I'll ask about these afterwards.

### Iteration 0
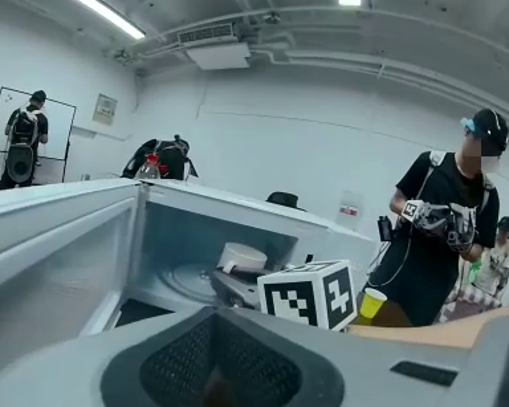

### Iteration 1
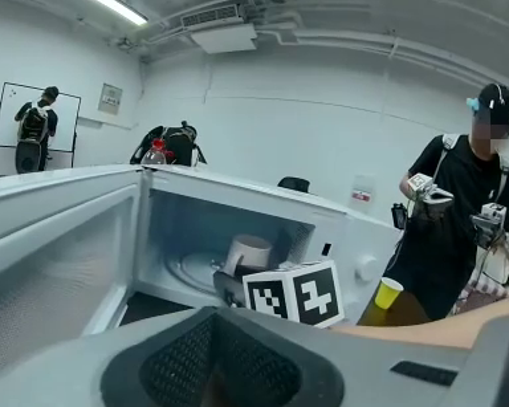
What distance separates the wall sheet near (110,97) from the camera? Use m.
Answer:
Maybe 2.96 metres.
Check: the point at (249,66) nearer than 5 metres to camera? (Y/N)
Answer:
Y
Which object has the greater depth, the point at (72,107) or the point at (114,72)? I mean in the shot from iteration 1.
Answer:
The point at (114,72) is further away.
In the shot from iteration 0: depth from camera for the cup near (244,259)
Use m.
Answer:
Its depth is about 0.32 metres.
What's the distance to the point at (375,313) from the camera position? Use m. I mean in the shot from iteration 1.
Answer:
Around 0.51 metres.
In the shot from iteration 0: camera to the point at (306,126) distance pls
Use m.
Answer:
I'd say 2.67 metres.
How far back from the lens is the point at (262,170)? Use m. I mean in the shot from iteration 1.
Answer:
Approximately 2.82 metres.
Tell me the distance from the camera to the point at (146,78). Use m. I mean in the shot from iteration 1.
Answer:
Maybe 3.47 metres.
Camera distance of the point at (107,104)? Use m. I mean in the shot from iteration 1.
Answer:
Approximately 2.96 metres.
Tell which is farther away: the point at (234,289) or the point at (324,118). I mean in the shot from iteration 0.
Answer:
The point at (324,118) is farther.
